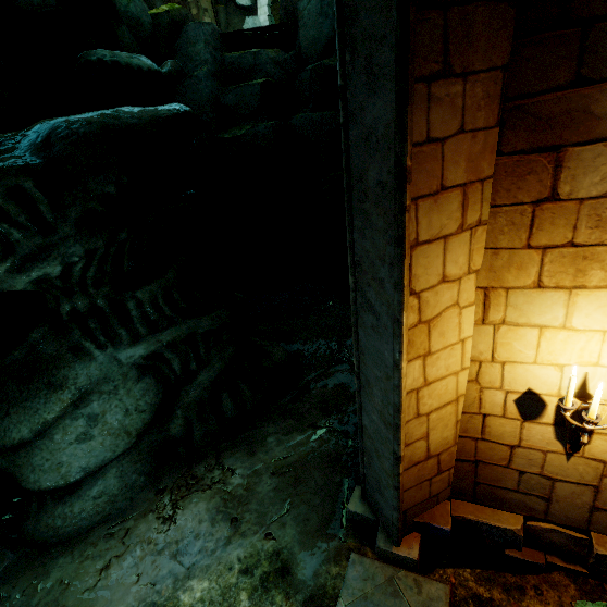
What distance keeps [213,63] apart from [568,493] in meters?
12.9

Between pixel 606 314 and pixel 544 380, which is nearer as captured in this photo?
pixel 606 314

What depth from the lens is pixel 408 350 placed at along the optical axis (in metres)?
2.90

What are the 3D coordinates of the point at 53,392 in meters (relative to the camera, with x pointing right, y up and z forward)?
(-3.67, -1.31, 5.02)

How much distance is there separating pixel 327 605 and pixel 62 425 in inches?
168

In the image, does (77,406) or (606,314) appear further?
(77,406)

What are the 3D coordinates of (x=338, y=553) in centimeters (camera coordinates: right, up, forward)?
(43, -306, 416)

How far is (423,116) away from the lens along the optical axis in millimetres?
2202

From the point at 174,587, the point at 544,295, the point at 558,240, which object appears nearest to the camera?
the point at 558,240

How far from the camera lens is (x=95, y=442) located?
511 cm

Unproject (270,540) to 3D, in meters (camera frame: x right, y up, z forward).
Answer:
(-0.43, -3.10, 4.44)

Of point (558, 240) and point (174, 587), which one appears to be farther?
point (174, 587)

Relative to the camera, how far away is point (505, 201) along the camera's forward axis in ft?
8.55

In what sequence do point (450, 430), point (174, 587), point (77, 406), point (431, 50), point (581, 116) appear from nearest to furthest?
point (431, 50), point (581, 116), point (450, 430), point (174, 587), point (77, 406)

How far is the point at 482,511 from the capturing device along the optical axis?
12.7 feet

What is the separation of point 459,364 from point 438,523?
1.99 meters

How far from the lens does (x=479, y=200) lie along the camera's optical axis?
2.60m

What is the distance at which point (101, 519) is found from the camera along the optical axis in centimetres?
509

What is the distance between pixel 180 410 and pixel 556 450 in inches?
211

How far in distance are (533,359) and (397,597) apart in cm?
293

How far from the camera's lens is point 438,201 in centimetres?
247

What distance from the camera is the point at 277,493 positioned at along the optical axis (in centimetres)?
501

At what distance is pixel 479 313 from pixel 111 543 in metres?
5.65
